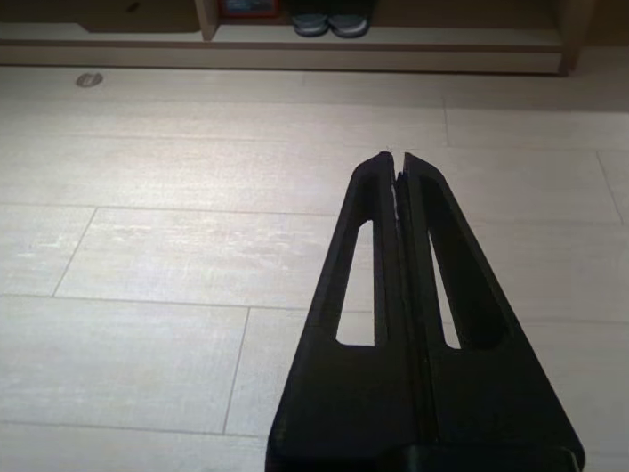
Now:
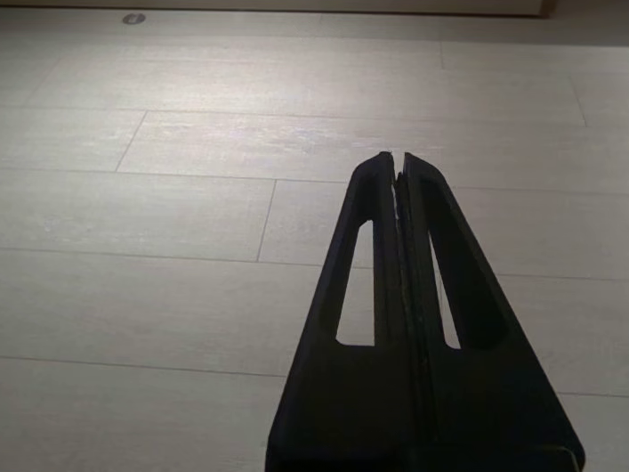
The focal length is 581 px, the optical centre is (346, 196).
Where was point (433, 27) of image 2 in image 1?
[435, 89]
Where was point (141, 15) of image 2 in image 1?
[97, 75]
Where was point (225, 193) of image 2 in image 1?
[187, 328]
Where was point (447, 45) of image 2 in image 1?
[453, 114]
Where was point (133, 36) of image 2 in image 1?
[87, 103]
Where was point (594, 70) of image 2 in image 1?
[626, 146]
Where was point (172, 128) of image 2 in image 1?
[125, 232]
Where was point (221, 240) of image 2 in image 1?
[180, 398]
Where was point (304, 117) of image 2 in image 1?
[285, 214]
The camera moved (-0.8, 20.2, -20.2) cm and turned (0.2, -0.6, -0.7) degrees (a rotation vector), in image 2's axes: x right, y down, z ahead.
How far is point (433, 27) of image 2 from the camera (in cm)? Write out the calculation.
Match in image 1: (435, 89)
Lens distortion: small
Without the rotation = (435, 89) rotated by (-0.2, 0.6, 0.7) degrees = (442, 92)
Disparity in y = 92 − 27 = 65 px
Pixels from centre = 92 − 196 = -104 px
Depth = (focal length × move down − pixels from centre × move ahead) / disparity = (581 × 20.2 − (-104) × (-20.2)) / 65 = (11736.2 − 2100.8) / 65 = 9635.4 / 65 = 148.2 cm
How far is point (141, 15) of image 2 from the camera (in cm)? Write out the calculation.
Match in image 1: (97, 75)
Lens distortion: small
Without the rotation = (97, 75) rotated by (-0.2, 0.6, 0.7) degrees = (106, 75)
Disparity in y = 75 − 15 = 60 px
Pixels from centre = 75 − 196 = -121 px
Depth = (focal length × move down − pixels from centre × move ahead) / disparity = (581 × 20.2 − (-121) × (-20.2)) / 60 = (11736.2 − 2444.2) / 60 = 9292 / 60 = 154.9 cm
